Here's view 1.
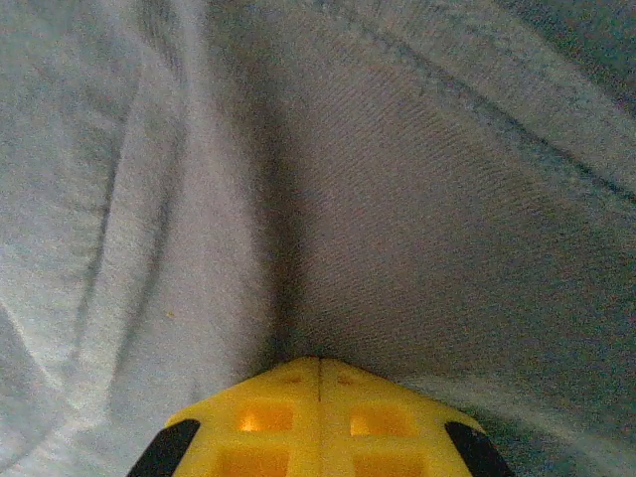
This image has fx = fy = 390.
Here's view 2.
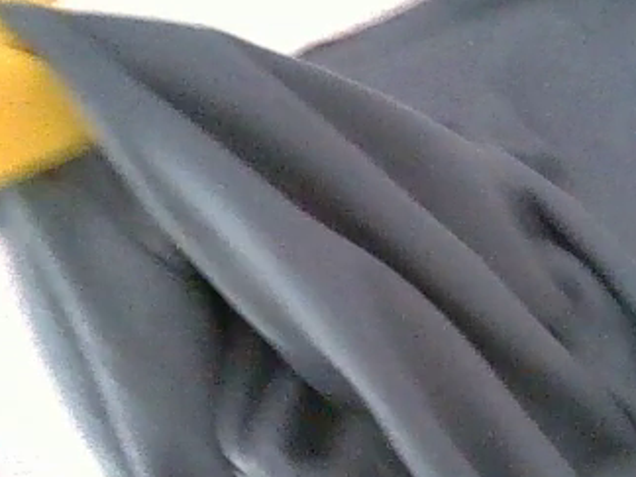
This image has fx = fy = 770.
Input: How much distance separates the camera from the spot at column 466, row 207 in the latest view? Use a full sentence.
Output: Measured from the camera, the spot at column 466, row 207 in the latest view is 206 millimetres away.
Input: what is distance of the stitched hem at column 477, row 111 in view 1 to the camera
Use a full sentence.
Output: Along the camera's viewing axis, the stitched hem at column 477, row 111 in view 1 is 61 millimetres out.
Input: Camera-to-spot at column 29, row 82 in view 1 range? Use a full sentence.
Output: The spot at column 29, row 82 in view 1 has a depth from the camera of 97 millimetres.
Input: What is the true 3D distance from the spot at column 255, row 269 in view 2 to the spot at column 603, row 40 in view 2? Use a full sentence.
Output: The Euclidean distance from the spot at column 255, row 269 in view 2 to the spot at column 603, row 40 in view 2 measures 248 millimetres.
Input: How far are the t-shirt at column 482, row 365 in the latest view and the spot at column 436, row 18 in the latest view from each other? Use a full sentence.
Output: The t-shirt at column 482, row 365 in the latest view and the spot at column 436, row 18 in the latest view sit about 289 millimetres from each other.
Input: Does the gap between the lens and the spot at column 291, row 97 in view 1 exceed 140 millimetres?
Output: Nope
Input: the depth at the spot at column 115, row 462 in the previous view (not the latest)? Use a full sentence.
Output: Seen from the camera, the spot at column 115, row 462 in the previous view (not the latest) lies at a depth of 156 millimetres.
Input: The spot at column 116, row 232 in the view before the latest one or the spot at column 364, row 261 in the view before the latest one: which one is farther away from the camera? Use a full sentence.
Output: Comparing the spot at column 364, row 261 in the view before the latest one and the spot at column 116, row 232 in the view before the latest one, the more distant object is the spot at column 116, row 232 in the view before the latest one.
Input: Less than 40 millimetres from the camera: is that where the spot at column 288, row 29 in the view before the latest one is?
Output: Nope
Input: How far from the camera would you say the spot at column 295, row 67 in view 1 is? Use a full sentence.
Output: The camera sees the spot at column 295, row 67 in view 1 at a depth of 69 millimetres.
